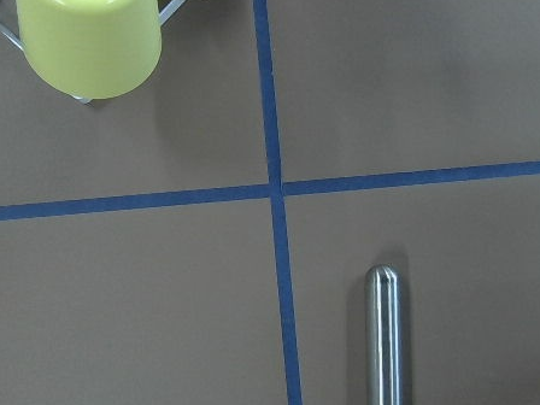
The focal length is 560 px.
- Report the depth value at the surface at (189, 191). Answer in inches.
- 15.6 inches.
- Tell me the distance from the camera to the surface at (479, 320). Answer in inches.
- 15.7 inches.
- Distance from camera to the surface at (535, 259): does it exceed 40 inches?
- No.
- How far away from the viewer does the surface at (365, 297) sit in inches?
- 15.4 inches.
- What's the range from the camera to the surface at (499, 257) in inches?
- 15.8 inches.
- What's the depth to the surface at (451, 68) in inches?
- 16.0 inches.
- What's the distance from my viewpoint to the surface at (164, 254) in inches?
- 15.6 inches.
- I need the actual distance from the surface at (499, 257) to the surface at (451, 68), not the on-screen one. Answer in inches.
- 5.6 inches.
